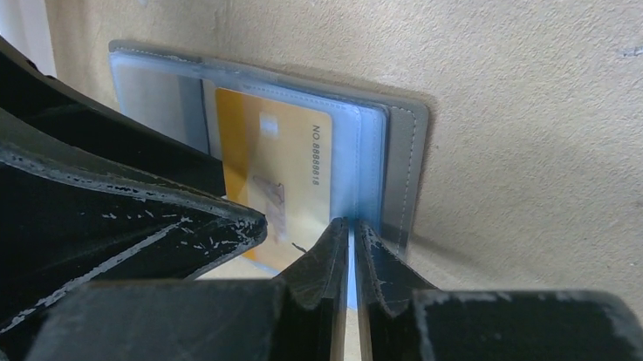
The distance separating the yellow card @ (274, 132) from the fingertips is 4.9 cm.
